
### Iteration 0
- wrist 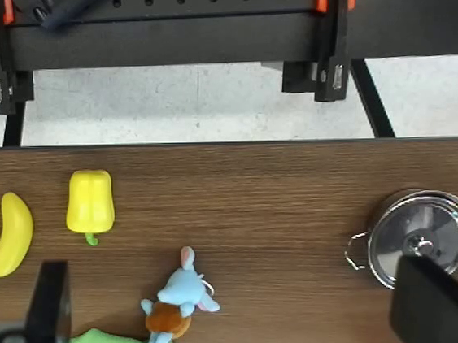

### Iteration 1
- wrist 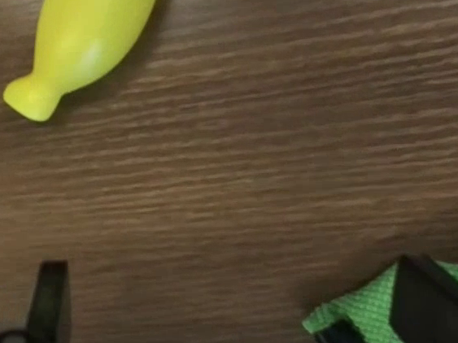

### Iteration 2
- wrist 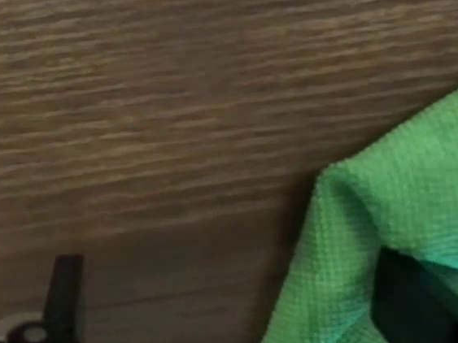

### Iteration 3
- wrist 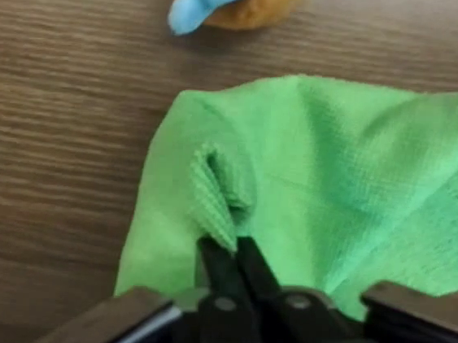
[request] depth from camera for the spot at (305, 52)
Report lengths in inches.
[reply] About 10.0 inches.
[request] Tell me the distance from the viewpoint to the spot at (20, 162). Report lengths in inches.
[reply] About 9.7 inches.
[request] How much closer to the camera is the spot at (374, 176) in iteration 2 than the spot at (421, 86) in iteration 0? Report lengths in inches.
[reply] 44.4 inches.
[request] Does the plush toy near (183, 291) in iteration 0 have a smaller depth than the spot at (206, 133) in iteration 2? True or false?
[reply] False.
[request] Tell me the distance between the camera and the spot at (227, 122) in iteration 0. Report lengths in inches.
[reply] About 48.8 inches.
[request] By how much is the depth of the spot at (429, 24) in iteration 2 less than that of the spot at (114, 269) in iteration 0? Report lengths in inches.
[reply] 16.6 inches.
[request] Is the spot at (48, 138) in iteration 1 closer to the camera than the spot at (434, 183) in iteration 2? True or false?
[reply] False.
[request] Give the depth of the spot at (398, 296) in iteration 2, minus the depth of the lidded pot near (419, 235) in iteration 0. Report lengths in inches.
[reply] -17.1 inches.
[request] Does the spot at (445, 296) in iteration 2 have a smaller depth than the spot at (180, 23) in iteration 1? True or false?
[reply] True.
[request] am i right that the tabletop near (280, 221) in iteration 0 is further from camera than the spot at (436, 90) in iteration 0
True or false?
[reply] False.
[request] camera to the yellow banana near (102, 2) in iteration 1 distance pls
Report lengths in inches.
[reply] About 6.8 inches.
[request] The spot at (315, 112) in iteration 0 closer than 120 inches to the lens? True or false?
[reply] True.
